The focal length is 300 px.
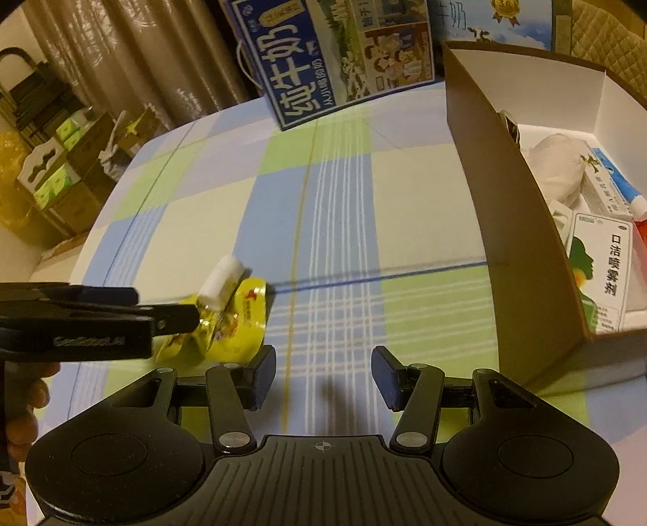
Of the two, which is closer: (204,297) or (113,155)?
(204,297)

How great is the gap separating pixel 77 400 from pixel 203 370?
20.4 centimetres

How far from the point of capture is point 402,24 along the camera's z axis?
12.41 inches

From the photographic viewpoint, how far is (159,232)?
0.367 meters

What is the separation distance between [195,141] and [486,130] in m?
0.503

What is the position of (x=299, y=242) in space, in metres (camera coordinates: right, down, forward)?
(-0.021, -0.036, 0.290)

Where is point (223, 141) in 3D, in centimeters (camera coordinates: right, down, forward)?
(-16.9, -23.7, 45.9)

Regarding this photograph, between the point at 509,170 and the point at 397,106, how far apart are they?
1.030ft

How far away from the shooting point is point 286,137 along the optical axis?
40.7cm

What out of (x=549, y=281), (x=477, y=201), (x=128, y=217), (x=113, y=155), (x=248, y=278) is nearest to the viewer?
(x=549, y=281)

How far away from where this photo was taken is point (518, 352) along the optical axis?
147 millimetres

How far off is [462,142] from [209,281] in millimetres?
285

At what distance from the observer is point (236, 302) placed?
0.864 feet

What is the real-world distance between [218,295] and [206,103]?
60.91 inches

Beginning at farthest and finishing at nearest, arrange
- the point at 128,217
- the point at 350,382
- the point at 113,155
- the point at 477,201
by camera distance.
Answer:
the point at 113,155
the point at 128,217
the point at 477,201
the point at 350,382

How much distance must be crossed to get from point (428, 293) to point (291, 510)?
21.2 cm

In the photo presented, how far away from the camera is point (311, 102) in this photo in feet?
1.288

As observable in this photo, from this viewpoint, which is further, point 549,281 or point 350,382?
point 350,382

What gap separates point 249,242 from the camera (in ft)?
1.010

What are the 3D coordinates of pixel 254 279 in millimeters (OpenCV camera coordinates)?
(-60, 0, 266)

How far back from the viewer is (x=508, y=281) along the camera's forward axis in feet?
0.554

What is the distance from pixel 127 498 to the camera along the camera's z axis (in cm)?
3.4

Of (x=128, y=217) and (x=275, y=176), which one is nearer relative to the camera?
(x=275, y=176)
